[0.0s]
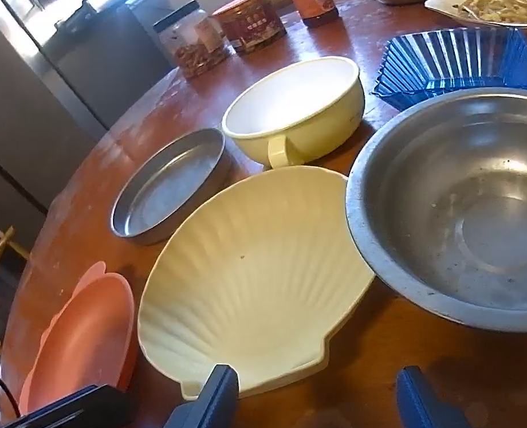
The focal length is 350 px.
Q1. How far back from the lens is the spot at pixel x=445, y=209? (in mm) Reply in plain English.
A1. The spot at pixel x=445, y=209 appears at a camera distance of 173 millimetres.

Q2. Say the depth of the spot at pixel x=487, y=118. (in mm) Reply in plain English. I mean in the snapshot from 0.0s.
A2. The camera sees the spot at pixel x=487, y=118 at a depth of 165 millimetres.

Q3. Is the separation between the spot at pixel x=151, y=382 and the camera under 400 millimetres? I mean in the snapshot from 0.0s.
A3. Yep.

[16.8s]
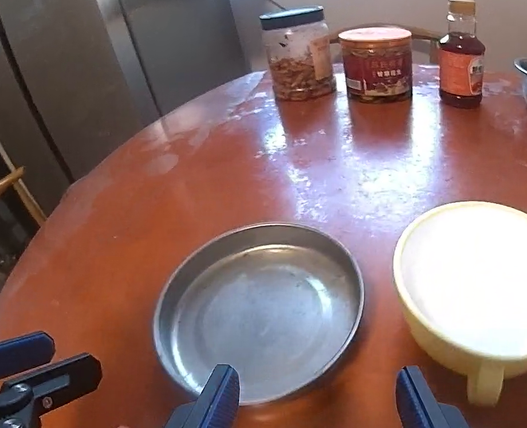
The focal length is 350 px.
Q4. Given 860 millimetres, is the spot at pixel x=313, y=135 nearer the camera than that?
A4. Yep.

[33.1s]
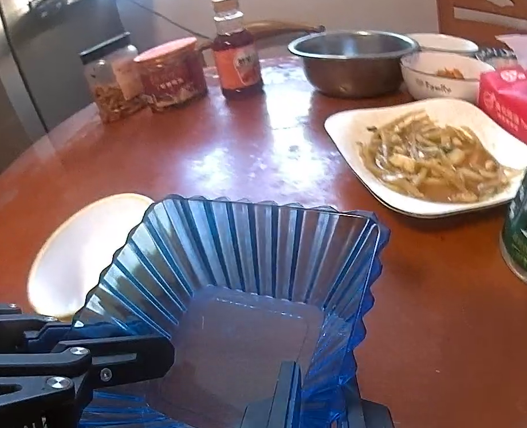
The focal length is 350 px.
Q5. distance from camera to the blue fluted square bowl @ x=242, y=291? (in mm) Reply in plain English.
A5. Measured from the camera, the blue fluted square bowl @ x=242, y=291 is 175 millimetres away.

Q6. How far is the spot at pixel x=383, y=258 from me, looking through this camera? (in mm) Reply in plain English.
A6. The spot at pixel x=383, y=258 is at a depth of 222 millimetres.

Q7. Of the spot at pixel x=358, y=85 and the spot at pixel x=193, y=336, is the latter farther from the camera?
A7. Nope.

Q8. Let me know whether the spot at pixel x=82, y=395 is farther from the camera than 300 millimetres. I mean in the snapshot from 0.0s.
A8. Nope.

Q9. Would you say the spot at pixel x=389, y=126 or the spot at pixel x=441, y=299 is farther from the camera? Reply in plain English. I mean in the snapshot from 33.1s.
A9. Of the spot at pixel x=389, y=126 and the spot at pixel x=441, y=299, the camera is farther from the spot at pixel x=389, y=126.

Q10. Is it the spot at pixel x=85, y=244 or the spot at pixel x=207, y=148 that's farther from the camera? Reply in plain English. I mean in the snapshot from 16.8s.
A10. Of the spot at pixel x=85, y=244 and the spot at pixel x=207, y=148, the one farther from the camera is the spot at pixel x=207, y=148.

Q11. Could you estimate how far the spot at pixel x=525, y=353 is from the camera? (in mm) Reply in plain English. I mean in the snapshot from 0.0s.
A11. From the lens, the spot at pixel x=525, y=353 is about 109 millimetres away.

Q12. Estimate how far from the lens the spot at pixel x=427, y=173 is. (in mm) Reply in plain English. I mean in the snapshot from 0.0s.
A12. By my estimate, the spot at pixel x=427, y=173 is 179 millimetres from the camera.

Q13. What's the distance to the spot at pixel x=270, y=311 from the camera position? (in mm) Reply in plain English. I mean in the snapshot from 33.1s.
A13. The depth of the spot at pixel x=270, y=311 is 164 millimetres.

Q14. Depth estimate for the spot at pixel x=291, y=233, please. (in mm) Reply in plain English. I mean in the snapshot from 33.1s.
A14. Looking through the camera, the spot at pixel x=291, y=233 is about 161 millimetres away.

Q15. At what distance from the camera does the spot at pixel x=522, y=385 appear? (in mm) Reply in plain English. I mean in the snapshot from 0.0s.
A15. Looking through the camera, the spot at pixel x=522, y=385 is about 101 millimetres away.

